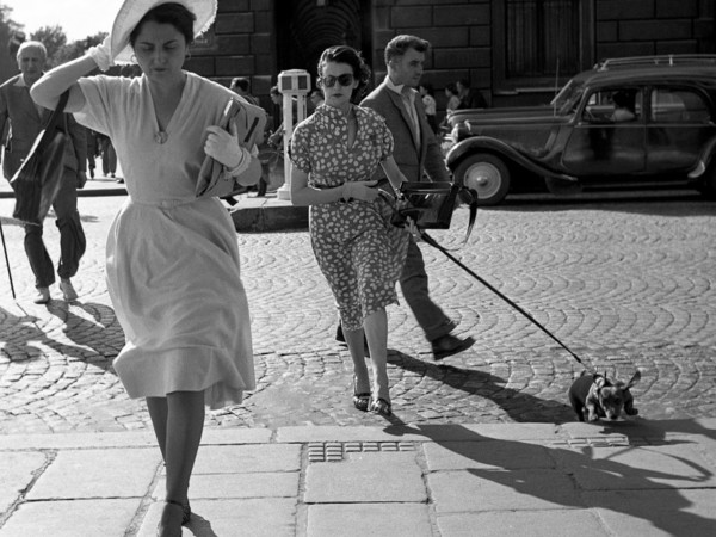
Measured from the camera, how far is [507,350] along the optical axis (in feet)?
22.7

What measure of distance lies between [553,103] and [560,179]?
1281 millimetres

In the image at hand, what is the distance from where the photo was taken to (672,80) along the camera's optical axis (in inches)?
597

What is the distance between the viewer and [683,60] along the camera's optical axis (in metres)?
16.7

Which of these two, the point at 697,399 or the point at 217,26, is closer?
the point at 697,399

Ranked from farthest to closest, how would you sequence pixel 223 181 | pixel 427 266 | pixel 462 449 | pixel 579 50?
pixel 579 50 > pixel 427 266 > pixel 462 449 > pixel 223 181

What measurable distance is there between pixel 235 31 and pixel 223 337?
2018 cm

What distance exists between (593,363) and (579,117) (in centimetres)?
927

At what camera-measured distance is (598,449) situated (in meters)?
4.86

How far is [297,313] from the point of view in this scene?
8.14 m

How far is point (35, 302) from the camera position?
8773 millimetres

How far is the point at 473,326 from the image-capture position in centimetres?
762

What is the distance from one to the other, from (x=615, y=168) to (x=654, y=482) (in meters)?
11.3

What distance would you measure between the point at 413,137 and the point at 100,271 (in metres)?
4.36

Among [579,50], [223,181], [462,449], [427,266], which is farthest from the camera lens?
[579,50]

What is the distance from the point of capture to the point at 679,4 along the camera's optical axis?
23.0 m

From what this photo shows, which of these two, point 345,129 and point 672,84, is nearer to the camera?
point 345,129

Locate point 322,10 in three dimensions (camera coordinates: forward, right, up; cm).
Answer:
(3216, -86, 632)

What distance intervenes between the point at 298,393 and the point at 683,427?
176cm

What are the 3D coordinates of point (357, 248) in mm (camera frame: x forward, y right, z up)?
(5734, -3, 86)

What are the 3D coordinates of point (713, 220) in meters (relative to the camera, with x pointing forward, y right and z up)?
(13.26, 3.58, 0.49)

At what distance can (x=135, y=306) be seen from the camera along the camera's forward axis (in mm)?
3998

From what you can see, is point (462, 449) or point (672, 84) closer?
point (462, 449)
